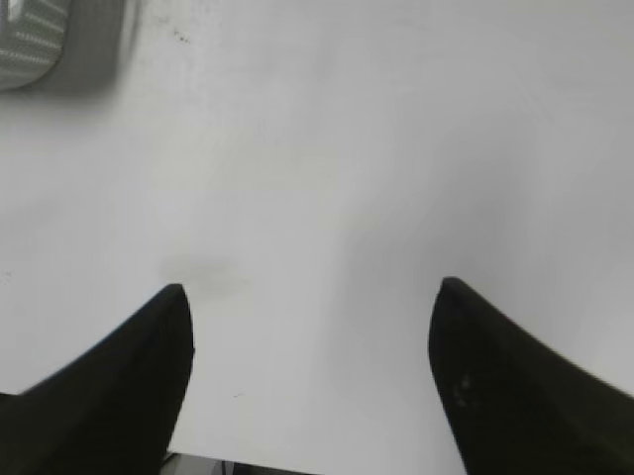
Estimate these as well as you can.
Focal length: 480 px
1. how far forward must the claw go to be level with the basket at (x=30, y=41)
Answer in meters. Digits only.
0.188
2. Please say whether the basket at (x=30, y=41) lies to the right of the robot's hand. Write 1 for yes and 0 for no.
0
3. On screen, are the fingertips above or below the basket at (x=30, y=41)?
below
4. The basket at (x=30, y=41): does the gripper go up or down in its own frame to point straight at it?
up
